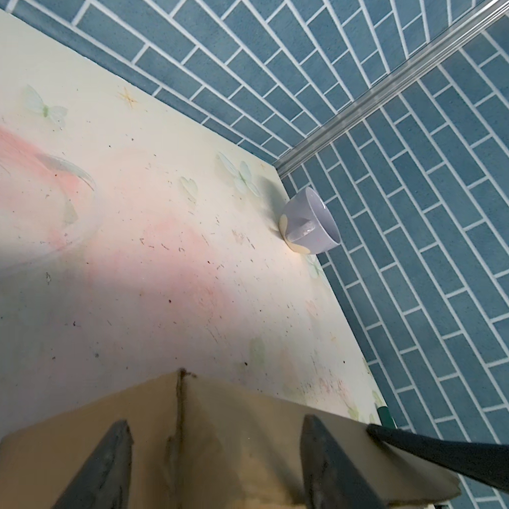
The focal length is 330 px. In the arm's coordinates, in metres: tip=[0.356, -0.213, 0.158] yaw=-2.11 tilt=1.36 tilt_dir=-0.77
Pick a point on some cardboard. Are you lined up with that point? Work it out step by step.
Cardboard: at (213, 433)
Spot straight below the gripper: (209, 432)
Gap right in the picture ≈ -0.001 m
Gap up in the picture ≈ -0.001 m
Picture right, in the arm's axes = (cos(yaw), sin(yaw)) = (cos(-2.11), sin(-2.11)) = (-0.513, -0.858)
Picture up, in the arm's axes = (-sin(yaw), cos(yaw)) = (0.858, -0.513)
Move = gap right × picture right + gap up × picture up = -0.001 × (-0.513, -0.858) + (-0.001) × (0.858, -0.513) = (0.000, 0.001) m
Goal = tip + move = (0.356, -0.213) + (0.000, 0.001) = (0.356, -0.212) m
Length of the move = √(0.000² + 0.001²) = 0.001 m
Lined up (within 0.02 m)? 0.001 < 0.02, so yes
